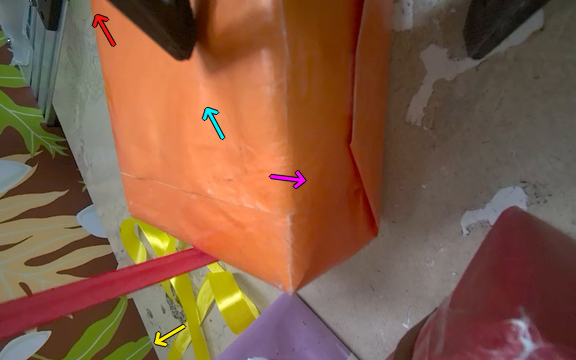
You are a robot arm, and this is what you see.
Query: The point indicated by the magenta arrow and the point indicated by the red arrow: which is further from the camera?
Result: The point indicated by the red arrow
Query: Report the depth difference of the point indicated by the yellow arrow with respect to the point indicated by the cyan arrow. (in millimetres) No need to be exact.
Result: 351 mm
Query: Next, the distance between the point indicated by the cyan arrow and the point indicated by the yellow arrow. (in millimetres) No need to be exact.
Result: 477 mm
